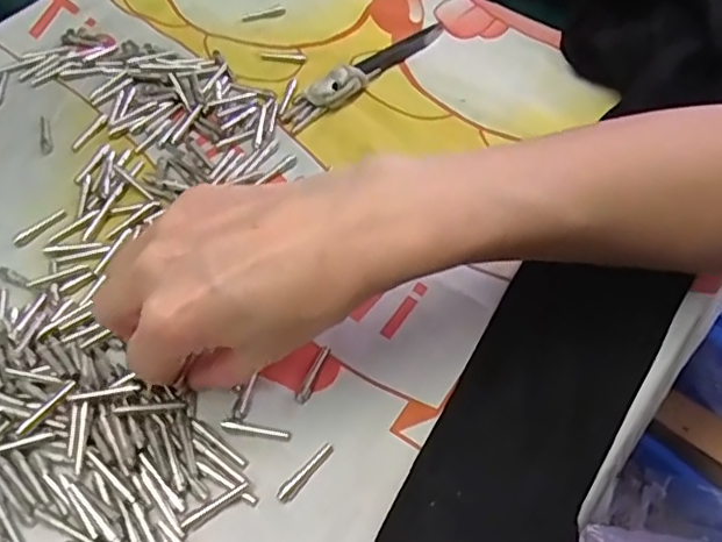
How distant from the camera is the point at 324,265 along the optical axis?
0.22 m

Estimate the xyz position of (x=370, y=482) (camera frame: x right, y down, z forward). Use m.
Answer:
(0.004, 0.085, 0.265)

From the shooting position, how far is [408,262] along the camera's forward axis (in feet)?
0.74

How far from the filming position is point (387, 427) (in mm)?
278

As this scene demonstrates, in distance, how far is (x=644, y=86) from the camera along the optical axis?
0.37 m

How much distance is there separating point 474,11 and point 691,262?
0.24m

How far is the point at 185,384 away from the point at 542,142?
0.18 m

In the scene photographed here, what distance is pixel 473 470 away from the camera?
10.64 inches

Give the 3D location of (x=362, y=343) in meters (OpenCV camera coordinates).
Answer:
(0.001, 0.033, 0.301)

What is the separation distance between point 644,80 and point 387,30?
16.0 centimetres

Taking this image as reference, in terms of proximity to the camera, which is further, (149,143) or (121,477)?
(149,143)

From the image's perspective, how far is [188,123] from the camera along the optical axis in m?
0.38

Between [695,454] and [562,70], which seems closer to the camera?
[562,70]

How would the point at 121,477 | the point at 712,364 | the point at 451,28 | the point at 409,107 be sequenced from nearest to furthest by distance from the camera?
the point at 121,477 < the point at 409,107 < the point at 451,28 < the point at 712,364

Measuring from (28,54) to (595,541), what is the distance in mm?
677

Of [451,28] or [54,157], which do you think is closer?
[54,157]

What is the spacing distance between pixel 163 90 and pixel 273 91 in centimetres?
6.5

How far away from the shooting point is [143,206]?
0.34 metres

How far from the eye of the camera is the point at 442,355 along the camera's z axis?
296 mm

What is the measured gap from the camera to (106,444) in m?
0.27

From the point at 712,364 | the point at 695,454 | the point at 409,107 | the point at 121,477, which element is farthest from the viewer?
the point at 695,454

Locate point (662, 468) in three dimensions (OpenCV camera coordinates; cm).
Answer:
(40.8, 26.7, 89.5)

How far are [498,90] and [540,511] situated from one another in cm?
24.0
